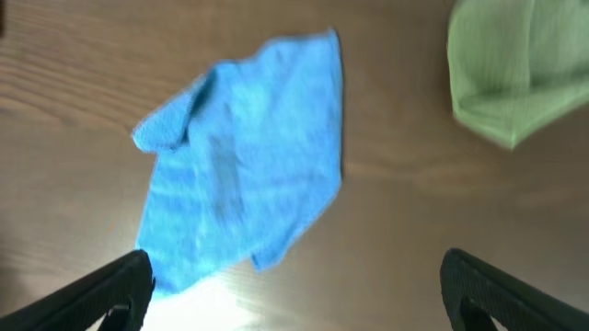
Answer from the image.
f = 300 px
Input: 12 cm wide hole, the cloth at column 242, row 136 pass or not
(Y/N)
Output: N.
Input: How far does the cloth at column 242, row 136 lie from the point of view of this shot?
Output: It's roughly 34.0 cm from the lens.
